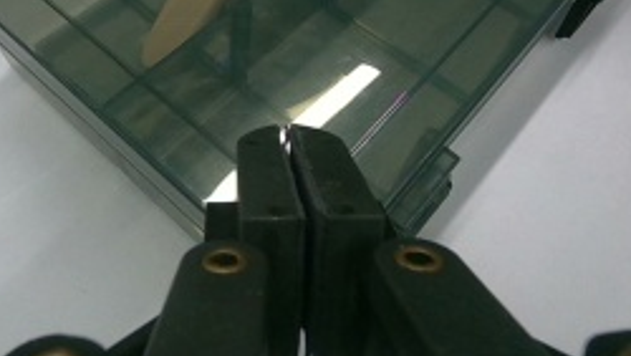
In this photo, of the point at x=354, y=82 and the point at x=135, y=263, the one closer to the camera is the point at x=135, y=263.
In this photo, of the point at x=516, y=150 and the point at x=135, y=208, the one closer to the camera is the point at x=135, y=208.
The real-world distance between the point at x=135, y=208 and the point at x=354, y=82 is approximately 8.4 cm.
The depth of the point at x=521, y=261 is 17.0 cm.
Seen from the camera, the point at x=69, y=170 lies at a depth of 16.1 cm.
Seen from the camera, the point at x=140, y=77 lies at a depth of 17.6 cm.
